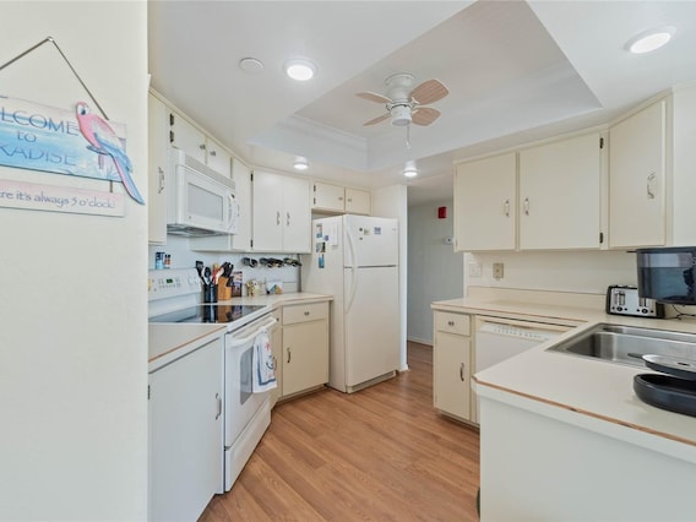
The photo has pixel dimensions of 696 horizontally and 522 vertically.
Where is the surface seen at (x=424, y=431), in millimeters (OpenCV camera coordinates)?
(555, 1244, 2332)

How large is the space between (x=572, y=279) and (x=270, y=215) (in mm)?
2541

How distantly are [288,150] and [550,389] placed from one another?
7.79 feet

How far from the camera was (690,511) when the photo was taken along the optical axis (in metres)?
0.67

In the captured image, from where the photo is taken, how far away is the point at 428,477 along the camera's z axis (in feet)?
6.03

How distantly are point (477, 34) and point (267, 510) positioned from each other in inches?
105

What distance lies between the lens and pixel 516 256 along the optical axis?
274cm

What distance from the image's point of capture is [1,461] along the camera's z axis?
528mm

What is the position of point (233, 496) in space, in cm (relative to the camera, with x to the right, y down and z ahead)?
(-60, 124, 167)

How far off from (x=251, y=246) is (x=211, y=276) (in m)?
0.42

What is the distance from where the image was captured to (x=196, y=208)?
1.93 meters

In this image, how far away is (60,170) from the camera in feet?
1.91

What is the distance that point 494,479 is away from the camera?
0.94 metres

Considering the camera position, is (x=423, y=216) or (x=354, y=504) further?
(x=423, y=216)

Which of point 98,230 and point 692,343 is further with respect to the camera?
point 692,343

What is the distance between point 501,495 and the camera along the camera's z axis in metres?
0.92

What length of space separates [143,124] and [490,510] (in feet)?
4.51

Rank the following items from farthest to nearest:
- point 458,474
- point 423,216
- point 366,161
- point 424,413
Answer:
1. point 423,216
2. point 366,161
3. point 424,413
4. point 458,474

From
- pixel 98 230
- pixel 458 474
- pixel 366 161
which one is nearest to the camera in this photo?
pixel 98 230

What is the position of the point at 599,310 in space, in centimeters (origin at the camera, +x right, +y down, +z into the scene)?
(173, 34, 222)

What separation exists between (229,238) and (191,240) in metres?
0.31

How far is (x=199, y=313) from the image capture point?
211cm
